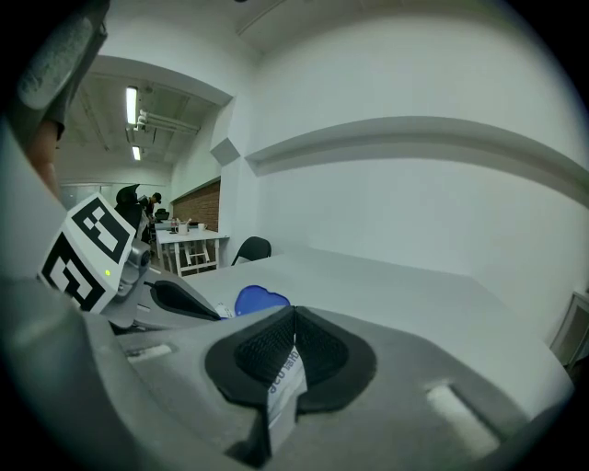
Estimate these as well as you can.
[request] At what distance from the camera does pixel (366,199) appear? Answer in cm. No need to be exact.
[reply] About 69cm.
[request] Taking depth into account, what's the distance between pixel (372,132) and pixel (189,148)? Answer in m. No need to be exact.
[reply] About 3.79m.
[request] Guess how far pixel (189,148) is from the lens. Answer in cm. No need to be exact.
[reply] About 245cm.
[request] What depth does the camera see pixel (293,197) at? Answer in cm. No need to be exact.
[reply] About 97cm.
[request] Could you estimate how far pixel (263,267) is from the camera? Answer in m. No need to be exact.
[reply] About 0.52m.
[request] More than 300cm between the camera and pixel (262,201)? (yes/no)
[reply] No.
